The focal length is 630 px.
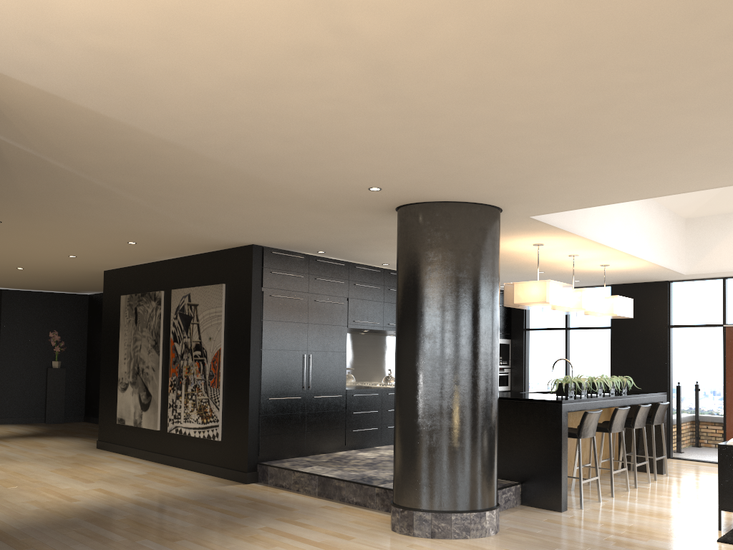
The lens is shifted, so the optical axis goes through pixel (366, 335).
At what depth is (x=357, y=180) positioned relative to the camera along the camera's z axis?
4633 mm

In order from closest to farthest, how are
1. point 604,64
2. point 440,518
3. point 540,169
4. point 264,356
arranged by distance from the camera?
point 604,64 < point 540,169 < point 440,518 < point 264,356

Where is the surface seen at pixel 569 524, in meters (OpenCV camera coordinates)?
(1.80, 1.68, 5.61)

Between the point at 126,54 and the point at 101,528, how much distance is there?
3915 mm

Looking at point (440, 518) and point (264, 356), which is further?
point (264, 356)

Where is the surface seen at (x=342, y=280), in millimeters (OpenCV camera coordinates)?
(-315, -725, 8306)

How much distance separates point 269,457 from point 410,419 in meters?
2.76

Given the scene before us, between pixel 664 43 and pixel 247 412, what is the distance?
18.6 ft

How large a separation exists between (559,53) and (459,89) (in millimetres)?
525

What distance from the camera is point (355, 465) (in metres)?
7.24

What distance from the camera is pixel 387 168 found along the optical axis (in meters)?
4.32

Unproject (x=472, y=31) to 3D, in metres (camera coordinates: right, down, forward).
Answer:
(0.42, -1.21, 2.51)

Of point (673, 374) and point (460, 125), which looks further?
point (673, 374)

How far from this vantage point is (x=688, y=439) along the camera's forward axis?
31.4 ft

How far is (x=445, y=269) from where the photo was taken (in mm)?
5162

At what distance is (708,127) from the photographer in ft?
11.4

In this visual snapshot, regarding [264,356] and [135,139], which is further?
[264,356]

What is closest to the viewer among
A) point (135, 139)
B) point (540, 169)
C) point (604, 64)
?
point (604, 64)

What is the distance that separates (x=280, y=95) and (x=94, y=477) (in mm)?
5797

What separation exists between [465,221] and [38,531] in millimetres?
4280

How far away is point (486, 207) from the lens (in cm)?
526

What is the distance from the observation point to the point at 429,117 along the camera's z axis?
3398 mm

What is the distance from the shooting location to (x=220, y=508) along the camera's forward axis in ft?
19.6
